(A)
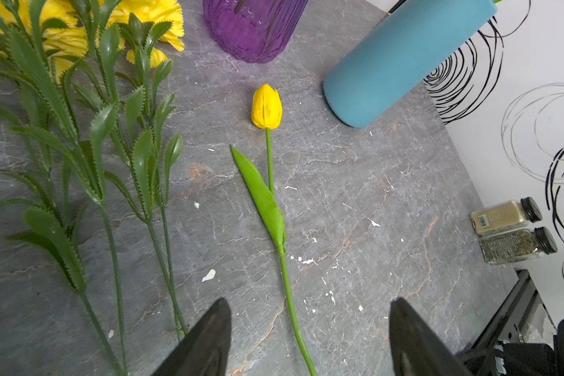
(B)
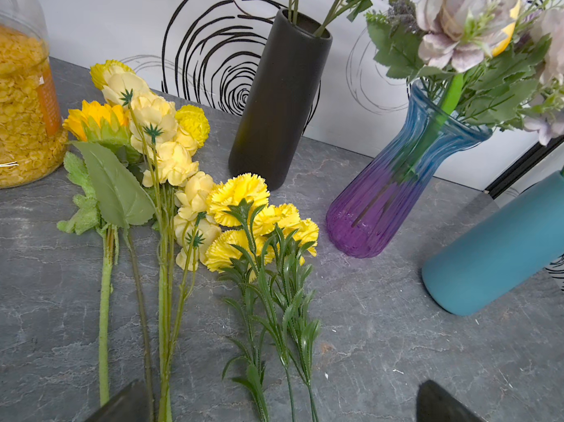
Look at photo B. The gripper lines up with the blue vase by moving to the right.
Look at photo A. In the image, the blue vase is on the right.
